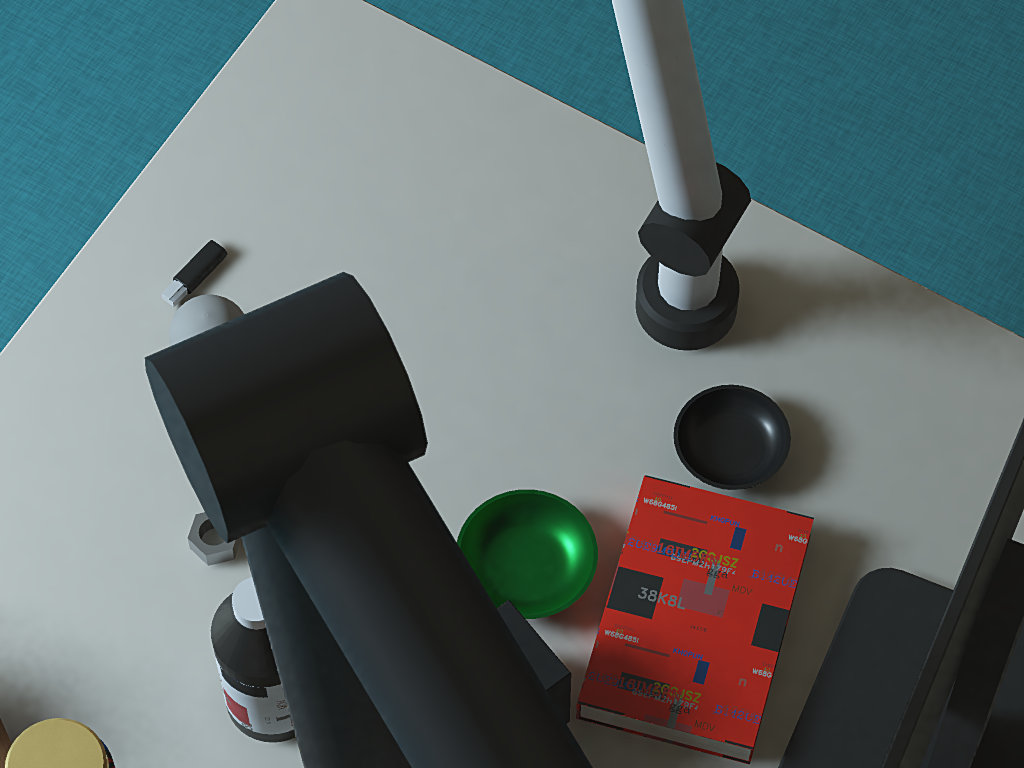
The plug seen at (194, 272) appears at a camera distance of 2.22 m.
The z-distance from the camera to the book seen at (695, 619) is 2.08 m.
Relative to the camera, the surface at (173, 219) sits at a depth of 2.25 m.
